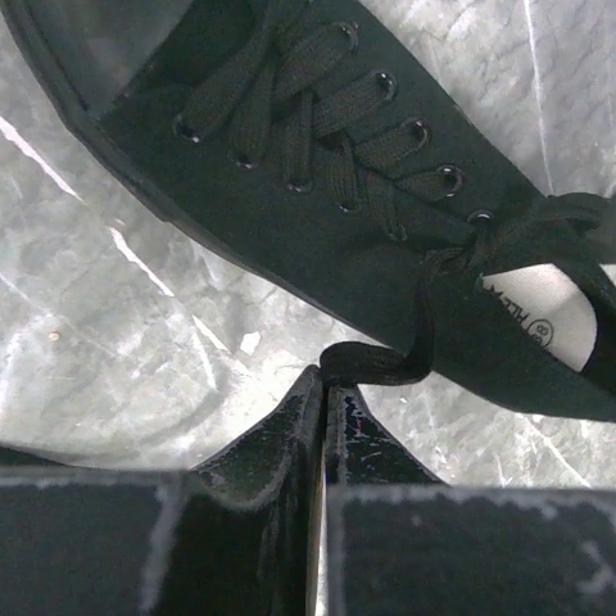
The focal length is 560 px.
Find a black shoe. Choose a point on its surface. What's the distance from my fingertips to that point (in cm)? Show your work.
Where the fingertips would meet: pixel (330, 376), depth: about 14.9 cm
Black shoe: pixel (261, 112), depth: about 17.2 cm
Ahead = object depth - fingertip depth = 17.2 - 14.9 = 2.3 cm
Right of the fingertips: about -2.2 cm
Down from the fingertips: about -8.0 cm
Distance = sqrt(ahead^2 + right^2 + down^2) = sqrt(2.3^2 + (-2.2)^2 + (-8.0)^2) = 8.6 cm
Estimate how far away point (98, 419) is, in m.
0.202
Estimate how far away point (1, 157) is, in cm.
17.2
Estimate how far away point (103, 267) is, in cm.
18.9
